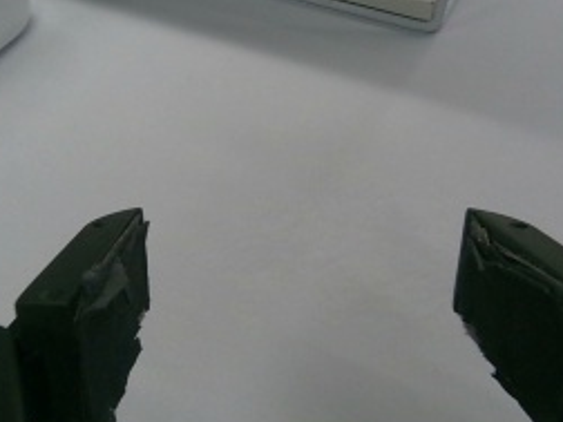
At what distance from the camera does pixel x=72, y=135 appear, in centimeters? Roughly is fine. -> Depth: 21 cm.
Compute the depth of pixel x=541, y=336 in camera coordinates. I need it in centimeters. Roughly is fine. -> 7 cm or so.
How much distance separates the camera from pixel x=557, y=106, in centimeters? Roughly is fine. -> It's roughly 21 cm from the lens.
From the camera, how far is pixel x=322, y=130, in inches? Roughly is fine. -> Roughly 8 in from the viewpoint.
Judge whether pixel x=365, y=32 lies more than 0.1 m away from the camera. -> Yes.
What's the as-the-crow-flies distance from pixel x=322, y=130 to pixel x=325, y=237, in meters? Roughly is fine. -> Around 0.05 m.
